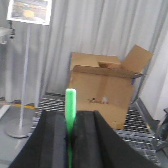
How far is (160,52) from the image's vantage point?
2.115 m

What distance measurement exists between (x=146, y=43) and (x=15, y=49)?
1.310 metres

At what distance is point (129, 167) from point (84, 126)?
0.099ft

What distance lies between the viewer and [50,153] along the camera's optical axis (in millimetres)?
78

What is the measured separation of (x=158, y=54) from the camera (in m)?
2.119

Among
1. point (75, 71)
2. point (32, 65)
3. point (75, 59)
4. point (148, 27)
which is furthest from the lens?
point (32, 65)

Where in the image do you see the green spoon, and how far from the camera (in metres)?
[70, 103], 0.105 metres

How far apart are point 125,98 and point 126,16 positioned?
2.781 ft

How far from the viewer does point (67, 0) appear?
6.395 ft

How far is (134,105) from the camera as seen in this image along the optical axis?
223.6 cm

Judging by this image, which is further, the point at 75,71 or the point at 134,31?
the point at 134,31

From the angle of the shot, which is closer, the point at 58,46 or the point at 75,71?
the point at 75,71

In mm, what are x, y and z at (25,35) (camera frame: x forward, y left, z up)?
(2016, 581, 482)

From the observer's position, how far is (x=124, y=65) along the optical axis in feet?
6.251

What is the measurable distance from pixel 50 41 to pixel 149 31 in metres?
0.966

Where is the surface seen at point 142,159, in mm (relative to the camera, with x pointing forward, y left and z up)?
(81, -21, -28)

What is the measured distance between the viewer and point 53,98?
83.98 inches

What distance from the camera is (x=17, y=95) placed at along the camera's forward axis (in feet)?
7.434
